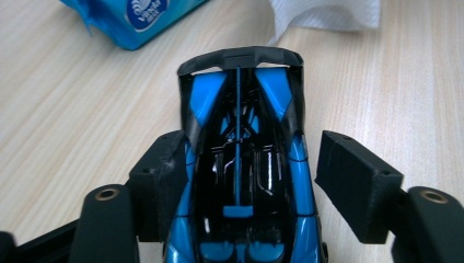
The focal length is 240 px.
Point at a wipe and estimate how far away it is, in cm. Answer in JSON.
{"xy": [331, 14], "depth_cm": 17.9}
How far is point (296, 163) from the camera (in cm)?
10.7
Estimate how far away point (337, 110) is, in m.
0.144
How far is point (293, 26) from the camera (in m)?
0.182
